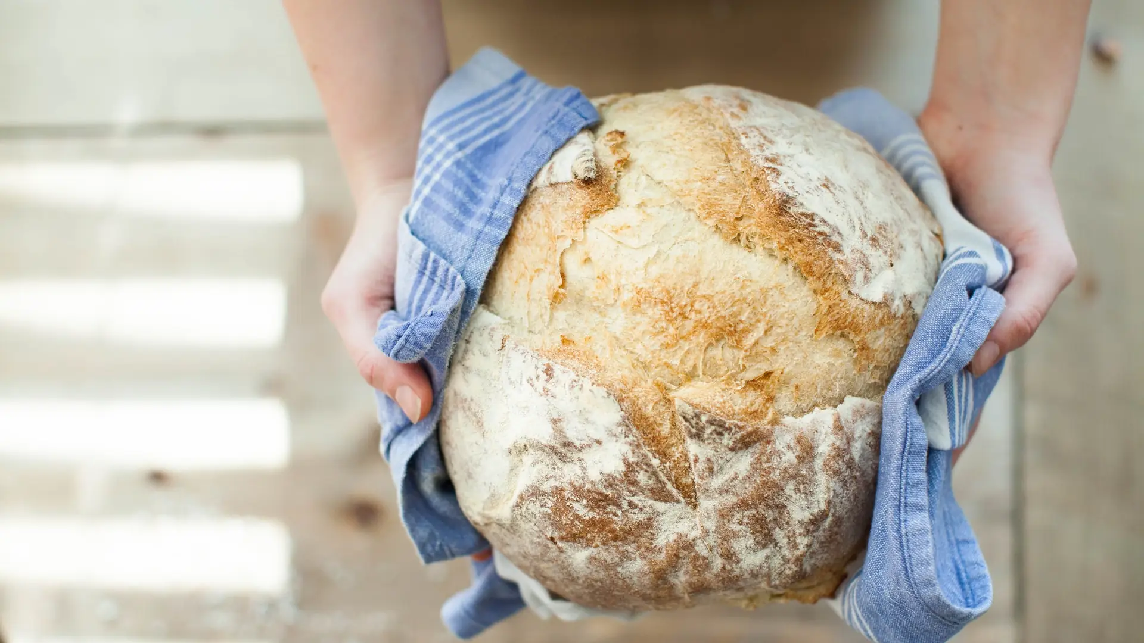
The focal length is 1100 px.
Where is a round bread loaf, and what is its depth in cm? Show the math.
Location: (687, 356)
Edge pixels: (573, 599), (807, 109)
Size in pixels = √((807 - 573)² + (599 - 109)²) = 543 px
Physical size ≈ 23.5 cm
Distance from the camera = focal length · physical size / size in pixels = 1100 · 23.5 / 543 = 47.6 cm
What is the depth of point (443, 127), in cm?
52.5
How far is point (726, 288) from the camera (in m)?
0.464
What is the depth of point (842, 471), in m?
0.474
